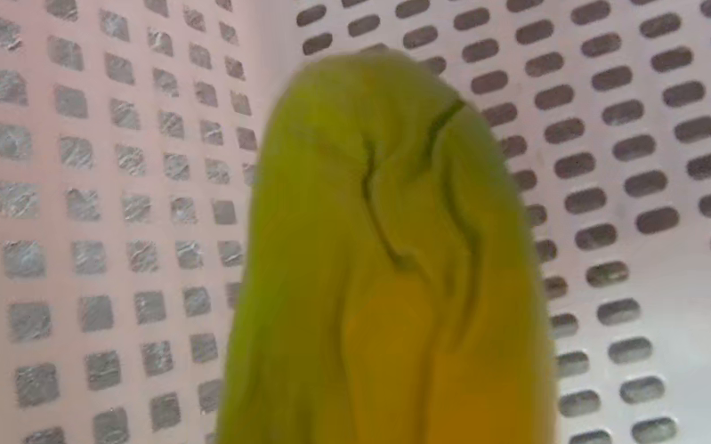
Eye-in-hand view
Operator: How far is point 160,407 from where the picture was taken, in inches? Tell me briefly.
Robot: Roughly 5.1 inches from the viewpoint.
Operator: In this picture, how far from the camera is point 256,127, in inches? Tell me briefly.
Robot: Roughly 7.0 inches from the viewpoint.
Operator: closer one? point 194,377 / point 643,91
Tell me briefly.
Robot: Point 194,377, by the look of it.
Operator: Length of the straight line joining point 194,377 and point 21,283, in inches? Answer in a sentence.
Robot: My estimate is 1.7 inches.
